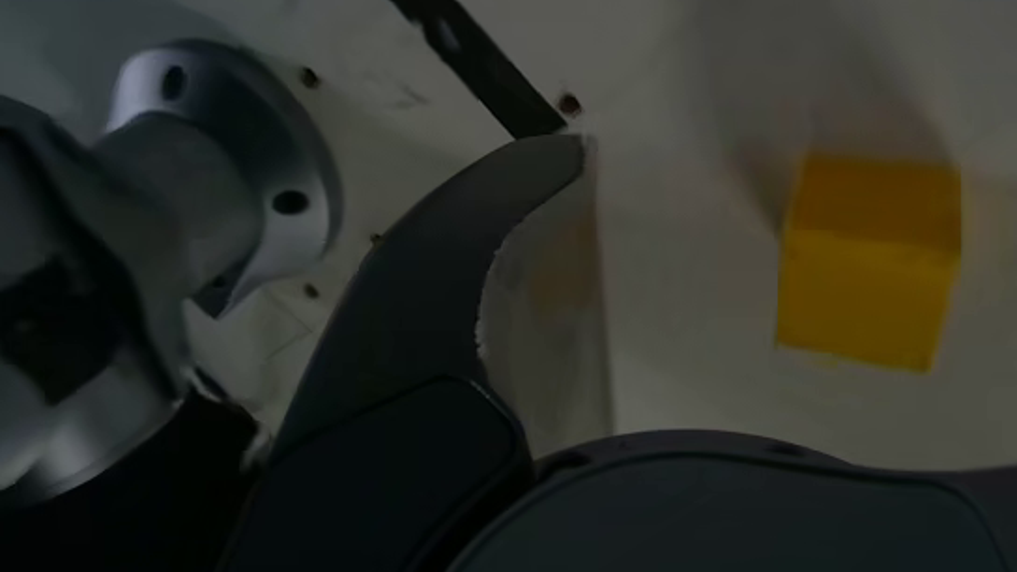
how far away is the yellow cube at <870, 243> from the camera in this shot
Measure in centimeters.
16.9 cm
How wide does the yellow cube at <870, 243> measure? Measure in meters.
0.038 m
